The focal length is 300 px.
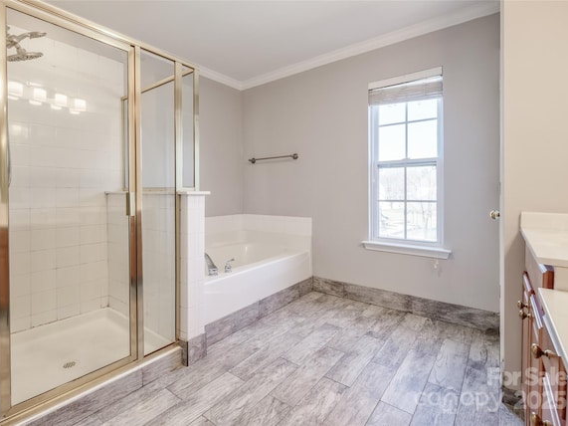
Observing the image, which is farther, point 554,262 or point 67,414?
point 67,414

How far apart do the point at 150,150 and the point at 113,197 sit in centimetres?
81

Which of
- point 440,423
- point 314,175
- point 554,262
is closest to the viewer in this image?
point 554,262

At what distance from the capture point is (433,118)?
2616mm

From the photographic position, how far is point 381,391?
1645mm

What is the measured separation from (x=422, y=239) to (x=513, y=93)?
147cm

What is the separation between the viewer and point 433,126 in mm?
2624

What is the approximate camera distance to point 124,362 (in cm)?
164

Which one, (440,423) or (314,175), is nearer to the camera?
(440,423)

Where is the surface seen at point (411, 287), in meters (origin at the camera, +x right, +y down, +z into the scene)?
(1.13, 0.66, 2.73)

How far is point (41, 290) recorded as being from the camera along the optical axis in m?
2.16

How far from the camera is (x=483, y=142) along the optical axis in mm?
2335

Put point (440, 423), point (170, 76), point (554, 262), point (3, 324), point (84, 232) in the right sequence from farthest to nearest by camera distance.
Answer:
point (84, 232), point (170, 76), point (440, 423), point (3, 324), point (554, 262)

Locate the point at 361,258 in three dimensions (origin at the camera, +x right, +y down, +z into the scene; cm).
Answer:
(75, 44, 297)

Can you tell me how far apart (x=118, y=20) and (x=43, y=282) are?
213cm

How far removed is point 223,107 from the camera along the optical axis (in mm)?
3559

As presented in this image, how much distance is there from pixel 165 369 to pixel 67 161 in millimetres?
1812

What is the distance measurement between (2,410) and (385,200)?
2876 mm

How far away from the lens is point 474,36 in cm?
236

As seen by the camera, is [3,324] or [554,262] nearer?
[554,262]

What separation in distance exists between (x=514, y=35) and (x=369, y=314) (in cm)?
215

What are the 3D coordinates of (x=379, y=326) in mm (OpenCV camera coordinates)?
(758, 910, 2432)

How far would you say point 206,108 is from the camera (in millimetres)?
3348
